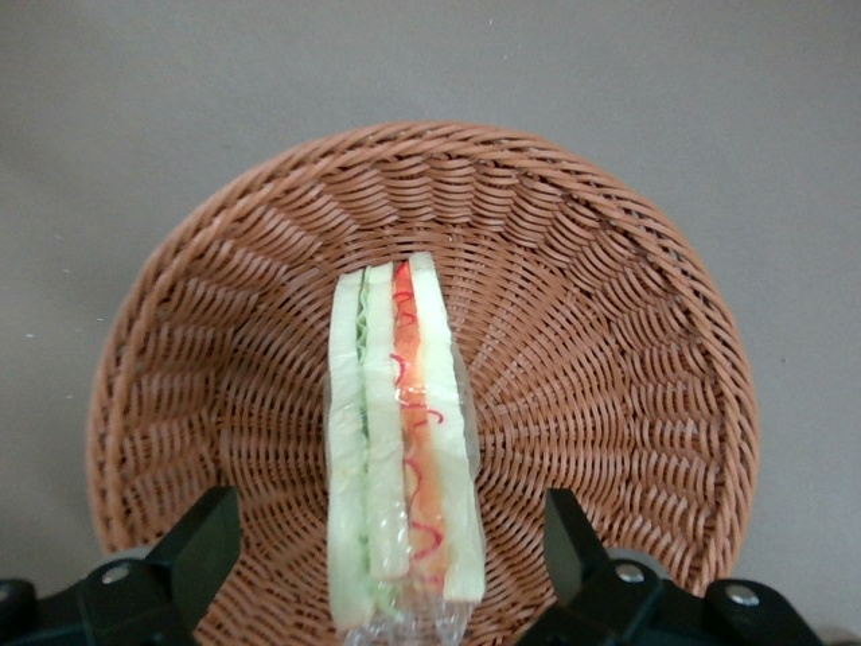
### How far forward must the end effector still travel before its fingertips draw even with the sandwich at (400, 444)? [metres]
0.016 metres

